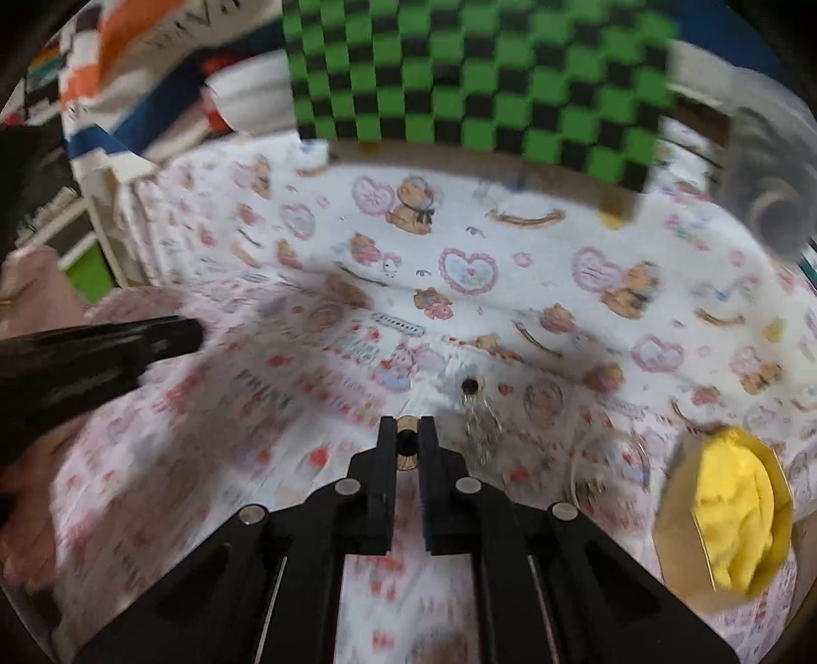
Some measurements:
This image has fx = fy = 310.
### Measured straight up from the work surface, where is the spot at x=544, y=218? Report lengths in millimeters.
106

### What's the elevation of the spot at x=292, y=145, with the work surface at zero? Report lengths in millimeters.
129

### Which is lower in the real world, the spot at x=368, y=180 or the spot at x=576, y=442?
spot at x=576, y=442

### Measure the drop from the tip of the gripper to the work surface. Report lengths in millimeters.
43

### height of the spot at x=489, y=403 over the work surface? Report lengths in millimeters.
0

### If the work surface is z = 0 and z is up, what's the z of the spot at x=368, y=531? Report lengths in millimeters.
80

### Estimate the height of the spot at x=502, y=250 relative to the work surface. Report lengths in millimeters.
80

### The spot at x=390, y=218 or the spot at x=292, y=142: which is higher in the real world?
spot at x=292, y=142

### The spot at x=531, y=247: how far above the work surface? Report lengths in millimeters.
88

